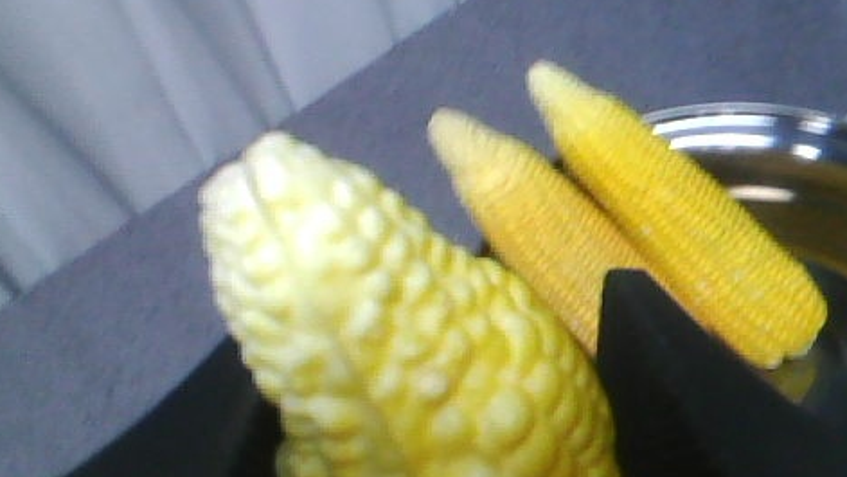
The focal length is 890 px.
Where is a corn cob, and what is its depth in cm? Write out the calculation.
Location: (542, 227)
Edges: (494, 251), (568, 180)
Apparent size = √((568 − 494)² + (251 − 180)²) = 103 px
Real size ≈ 4.5 cm
Depth = focal length × real size ÷ apparent size = 890 × 4.5 ÷ 103 = 38.9 cm
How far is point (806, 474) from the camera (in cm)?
7.2
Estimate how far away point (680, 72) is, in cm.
67.0
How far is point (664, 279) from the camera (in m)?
0.413
